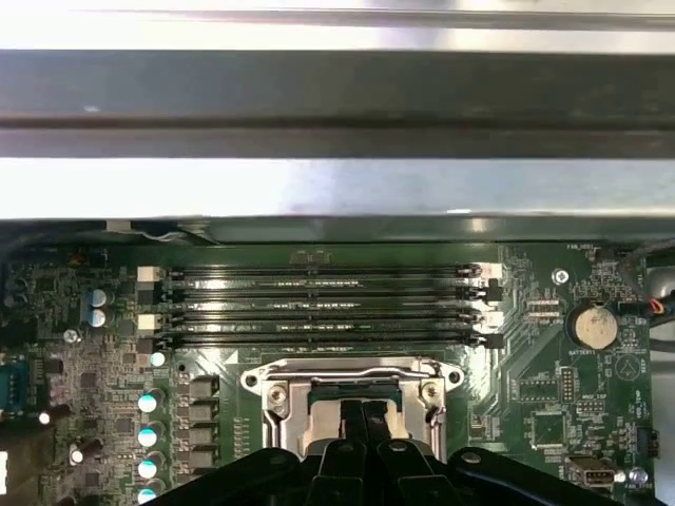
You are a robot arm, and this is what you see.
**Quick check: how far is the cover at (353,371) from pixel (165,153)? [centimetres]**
16.0

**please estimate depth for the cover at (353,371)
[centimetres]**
19.1

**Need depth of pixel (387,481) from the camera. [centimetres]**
10.2

